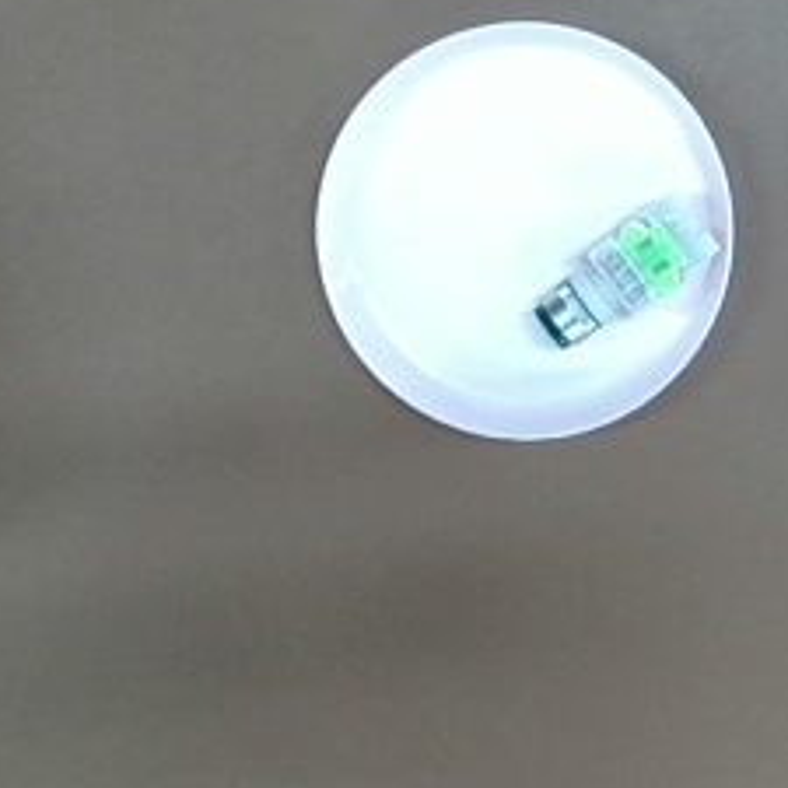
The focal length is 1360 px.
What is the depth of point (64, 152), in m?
0.615
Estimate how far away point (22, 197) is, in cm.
61.8
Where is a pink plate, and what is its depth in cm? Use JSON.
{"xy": [485, 169], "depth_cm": 60.7}
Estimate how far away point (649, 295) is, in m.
0.596
